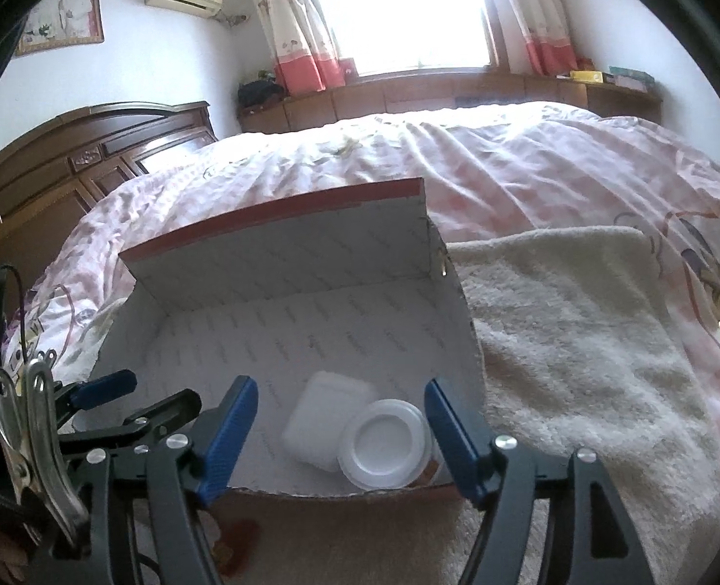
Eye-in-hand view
depth reading for the spot at pixel (499, 322) ... 19.2 centimetres
foreground pick, the spot at pixel (357, 435) vs the spot at pixel (589, 215) ... The spot at pixel (357, 435)
the spot at pixel (282, 372) camera depth ... 19.7 centimetres
depth reading for the spot at pixel (448, 74) ... 167.8 centimetres
